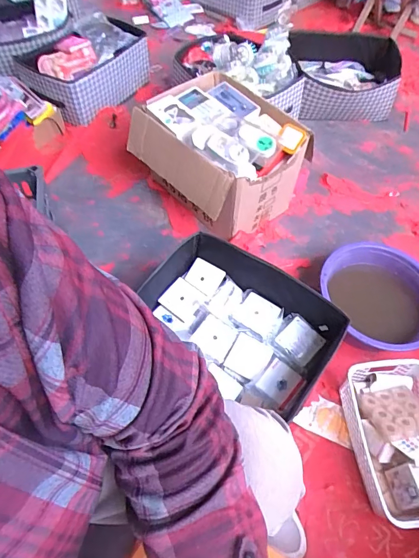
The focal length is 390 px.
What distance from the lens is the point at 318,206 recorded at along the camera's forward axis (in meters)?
1.235

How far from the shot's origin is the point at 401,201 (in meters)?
1.265

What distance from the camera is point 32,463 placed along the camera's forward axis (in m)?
0.228

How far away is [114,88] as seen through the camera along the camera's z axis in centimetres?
152.0

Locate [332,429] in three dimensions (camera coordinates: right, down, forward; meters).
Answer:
(0.271, 0.330, 0.846)

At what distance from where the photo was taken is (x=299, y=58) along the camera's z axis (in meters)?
1.568

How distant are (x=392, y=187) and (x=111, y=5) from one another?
2125 mm

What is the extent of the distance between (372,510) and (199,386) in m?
0.646

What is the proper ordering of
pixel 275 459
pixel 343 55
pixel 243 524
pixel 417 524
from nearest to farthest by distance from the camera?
pixel 243 524 → pixel 275 459 → pixel 417 524 → pixel 343 55

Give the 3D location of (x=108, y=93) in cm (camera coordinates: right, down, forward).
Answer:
(-39.4, -72.7, 150.7)

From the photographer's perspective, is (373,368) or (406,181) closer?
(373,368)

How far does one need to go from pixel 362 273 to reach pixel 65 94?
46.92 inches

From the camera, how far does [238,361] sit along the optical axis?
864mm

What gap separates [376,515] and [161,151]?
964mm

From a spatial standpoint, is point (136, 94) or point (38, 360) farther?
point (136, 94)

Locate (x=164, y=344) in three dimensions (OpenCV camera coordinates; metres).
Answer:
(-0.035, 0.050, 0.293)

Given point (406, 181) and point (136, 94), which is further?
point (136, 94)

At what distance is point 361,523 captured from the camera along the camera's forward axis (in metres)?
0.746

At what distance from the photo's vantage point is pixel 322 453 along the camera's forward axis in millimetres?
818

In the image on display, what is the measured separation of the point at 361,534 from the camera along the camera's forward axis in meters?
0.739

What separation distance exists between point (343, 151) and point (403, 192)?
259 mm

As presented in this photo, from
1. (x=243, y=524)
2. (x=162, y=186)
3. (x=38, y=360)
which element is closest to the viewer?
(x=38, y=360)

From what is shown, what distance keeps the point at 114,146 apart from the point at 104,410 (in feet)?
4.415
